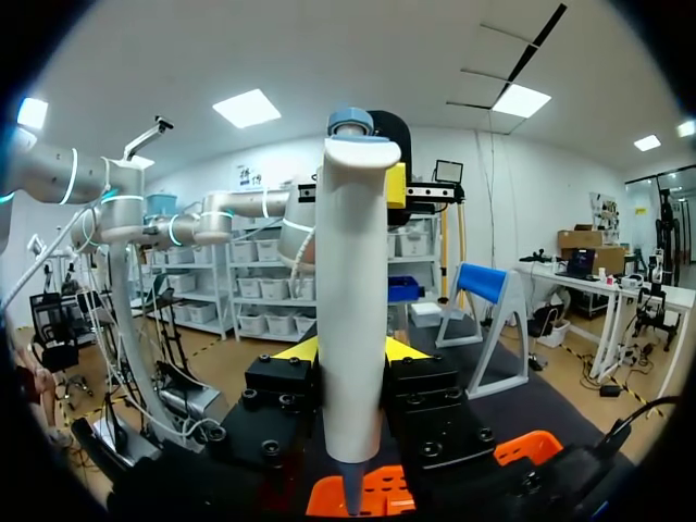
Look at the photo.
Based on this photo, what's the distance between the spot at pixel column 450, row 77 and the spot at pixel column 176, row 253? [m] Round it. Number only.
3.9

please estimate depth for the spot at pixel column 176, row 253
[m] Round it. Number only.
2.5

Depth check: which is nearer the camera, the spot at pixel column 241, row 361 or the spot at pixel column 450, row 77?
spot at pixel column 450, row 77

